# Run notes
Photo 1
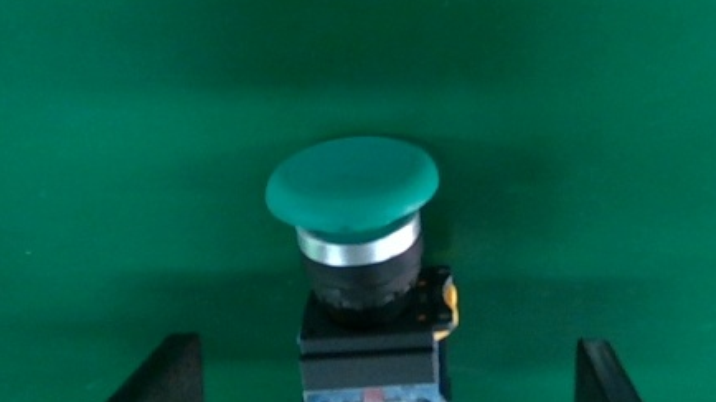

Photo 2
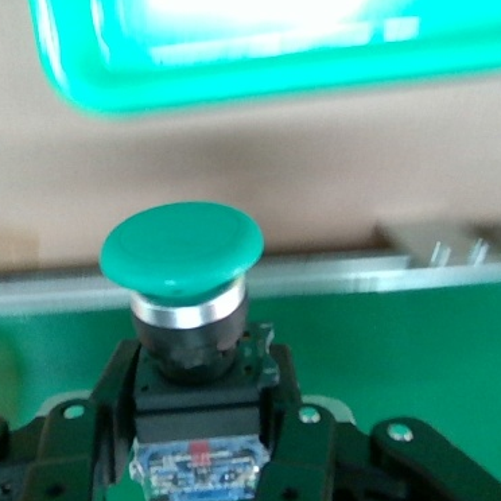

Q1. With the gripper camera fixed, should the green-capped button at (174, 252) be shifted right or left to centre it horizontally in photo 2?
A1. Right

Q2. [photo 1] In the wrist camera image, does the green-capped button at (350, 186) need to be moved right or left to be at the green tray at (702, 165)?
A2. Right

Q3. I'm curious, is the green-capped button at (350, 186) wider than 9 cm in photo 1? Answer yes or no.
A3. No

